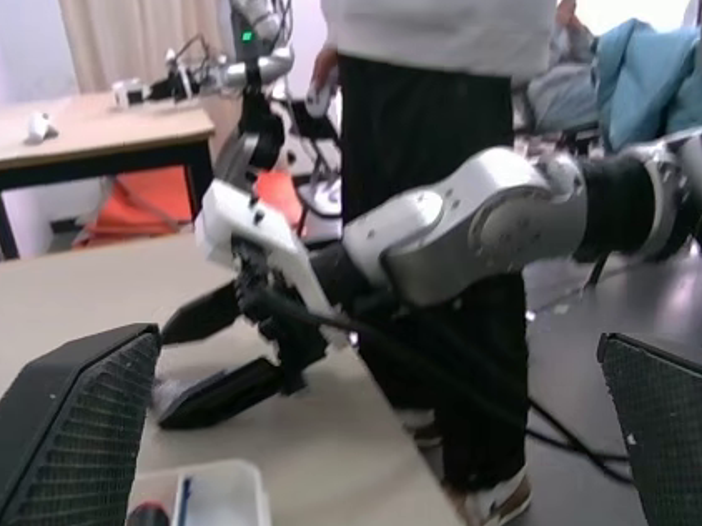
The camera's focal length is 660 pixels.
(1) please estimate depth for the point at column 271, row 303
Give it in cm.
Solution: Somewhere near 36 centimeters.
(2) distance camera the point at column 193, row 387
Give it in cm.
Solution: Looks like 38 centimeters.
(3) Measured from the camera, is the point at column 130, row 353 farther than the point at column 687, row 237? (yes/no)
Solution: no
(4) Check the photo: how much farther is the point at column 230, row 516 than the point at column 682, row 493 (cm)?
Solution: 20 centimeters, approximately.
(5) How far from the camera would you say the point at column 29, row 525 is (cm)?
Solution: Approximately 6 centimeters.
